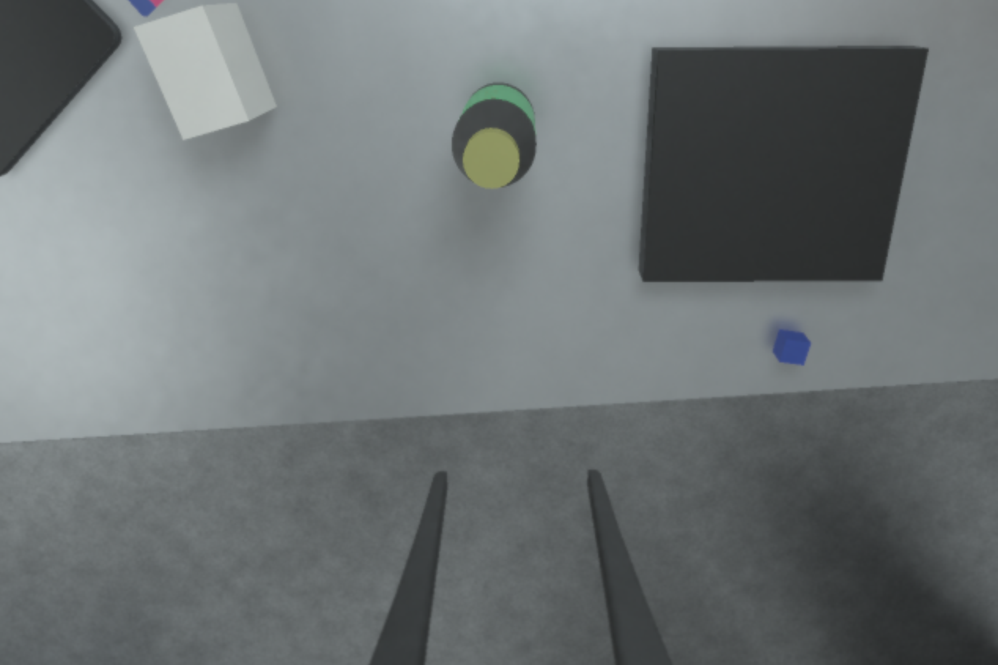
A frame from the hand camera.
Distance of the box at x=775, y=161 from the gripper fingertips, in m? 0.430 m
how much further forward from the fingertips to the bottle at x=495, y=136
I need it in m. 0.286 m
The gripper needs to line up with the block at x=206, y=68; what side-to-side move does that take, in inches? 7.3 in left
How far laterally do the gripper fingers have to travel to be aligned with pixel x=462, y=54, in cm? 3.4 cm left
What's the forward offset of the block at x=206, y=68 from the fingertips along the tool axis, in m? 0.364 m
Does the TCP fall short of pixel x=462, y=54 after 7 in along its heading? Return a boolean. true
